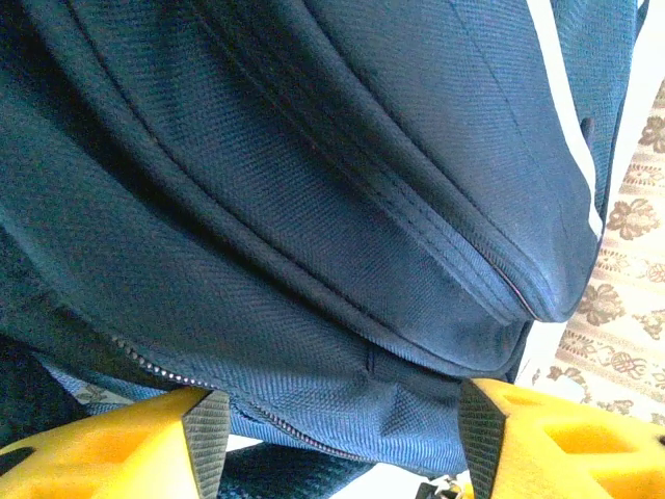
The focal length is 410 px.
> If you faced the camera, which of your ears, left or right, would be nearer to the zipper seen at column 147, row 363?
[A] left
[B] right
B
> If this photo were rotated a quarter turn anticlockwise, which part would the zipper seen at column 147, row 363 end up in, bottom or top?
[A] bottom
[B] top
A
